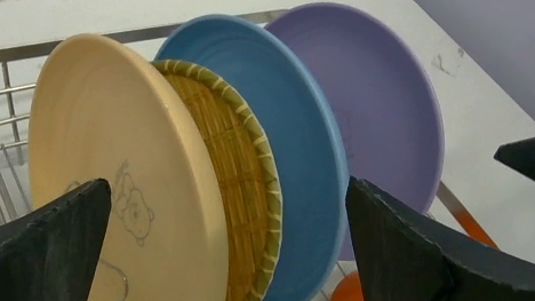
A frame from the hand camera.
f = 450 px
Should an alarm that triggers when the faint bear emblem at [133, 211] is left of the gripper in the camera view stay silent?
no
Because of the faint bear emblem, which side of the frame is the risky lane, left or right?
left
